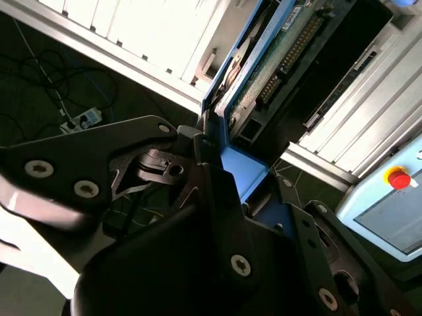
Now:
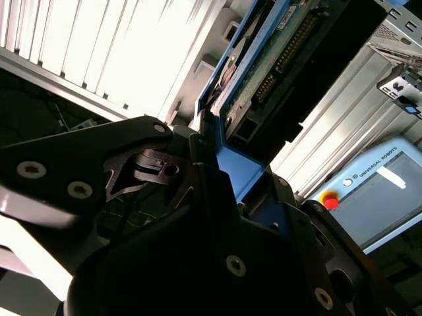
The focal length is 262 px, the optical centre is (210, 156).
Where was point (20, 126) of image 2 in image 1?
[19, 115]
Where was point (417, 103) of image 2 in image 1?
out of view
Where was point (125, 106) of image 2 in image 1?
[144, 57]
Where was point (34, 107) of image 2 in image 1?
[34, 95]
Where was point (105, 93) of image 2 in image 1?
[118, 41]
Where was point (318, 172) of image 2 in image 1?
[379, 145]
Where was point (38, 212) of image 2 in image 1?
moved
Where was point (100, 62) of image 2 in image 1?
out of view
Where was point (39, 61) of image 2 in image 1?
out of view
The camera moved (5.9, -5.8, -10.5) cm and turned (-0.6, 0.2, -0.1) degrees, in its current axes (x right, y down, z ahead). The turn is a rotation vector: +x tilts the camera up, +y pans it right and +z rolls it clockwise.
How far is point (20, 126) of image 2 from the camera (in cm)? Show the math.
Match in image 1: (19, 115)
Lens distortion: small
Corrected for the turn = (19, 115) rotated by (0.6, -0.2, 0.1) degrees = (17, 112)
Shift in y = 112 - 126 = -14 px
Pixels from centre = 112 - 156 = -44 px
Depth = (focal length · move down - pixels from centre · move ahead) / shift = (262 · (-5.8) - (-44) · (-10.5)) / (-14) = (-1519.6 - 462) / (-14) = -1981.6 / (-14) = 141.5 cm
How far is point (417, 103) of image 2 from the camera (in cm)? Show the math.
Match in image 1: out of view, so can't triangulate
Estimated depth ≈ 32.9 cm
